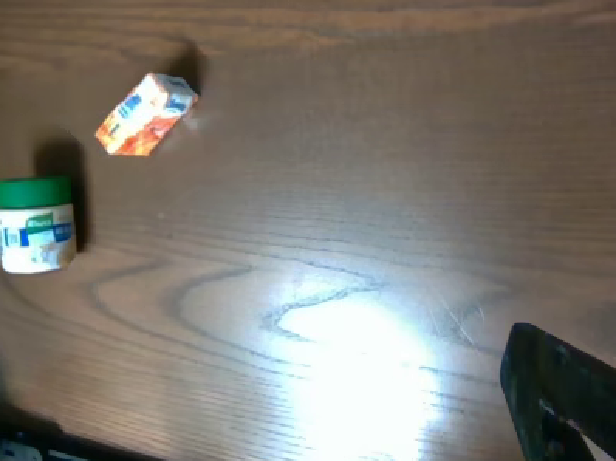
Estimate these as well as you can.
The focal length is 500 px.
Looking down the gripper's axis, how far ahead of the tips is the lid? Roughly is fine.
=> ~13 inches.
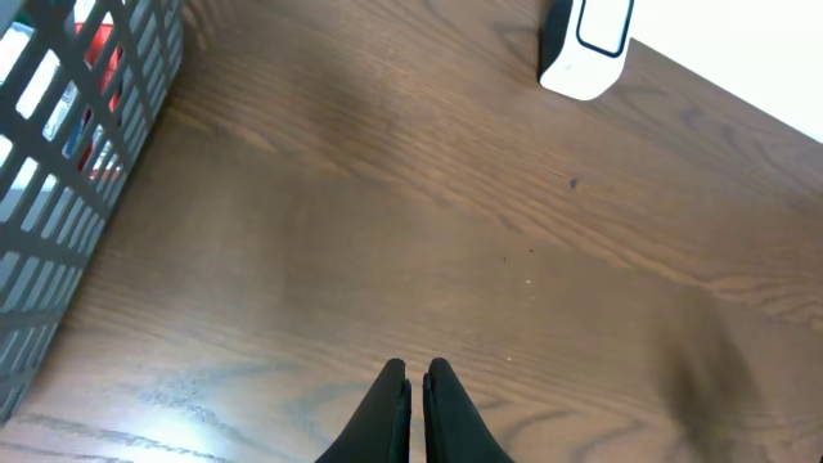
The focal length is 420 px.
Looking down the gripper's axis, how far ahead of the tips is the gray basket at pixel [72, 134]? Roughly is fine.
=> ~4 inches.
